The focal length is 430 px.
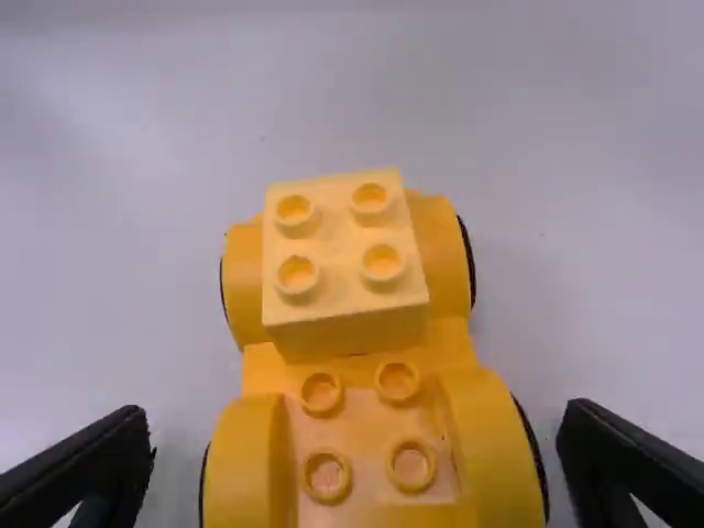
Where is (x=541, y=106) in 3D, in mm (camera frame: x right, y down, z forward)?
(73, -63, 166)

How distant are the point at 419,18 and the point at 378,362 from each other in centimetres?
19.0

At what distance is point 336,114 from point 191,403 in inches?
4.80

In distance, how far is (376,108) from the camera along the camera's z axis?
176 mm

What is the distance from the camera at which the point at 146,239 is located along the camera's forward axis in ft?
0.484

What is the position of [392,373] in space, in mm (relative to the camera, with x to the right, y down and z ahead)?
(8, 22, 89)

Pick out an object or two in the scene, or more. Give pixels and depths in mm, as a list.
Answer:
- pale-yellow four-stud plastic block (342, 241): 91 mm

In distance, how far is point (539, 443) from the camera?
0.325 ft

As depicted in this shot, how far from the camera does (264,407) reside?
0.275 ft

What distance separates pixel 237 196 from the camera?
15.5 cm

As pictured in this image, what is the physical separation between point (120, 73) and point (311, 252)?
0.187 meters

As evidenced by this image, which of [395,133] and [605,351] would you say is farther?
[395,133]

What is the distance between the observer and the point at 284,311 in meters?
0.084

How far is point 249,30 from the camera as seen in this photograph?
0.733ft

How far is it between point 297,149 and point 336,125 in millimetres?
19

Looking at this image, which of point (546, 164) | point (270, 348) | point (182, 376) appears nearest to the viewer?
point (270, 348)

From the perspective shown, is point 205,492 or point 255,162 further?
point 255,162

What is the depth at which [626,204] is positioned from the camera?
136 mm
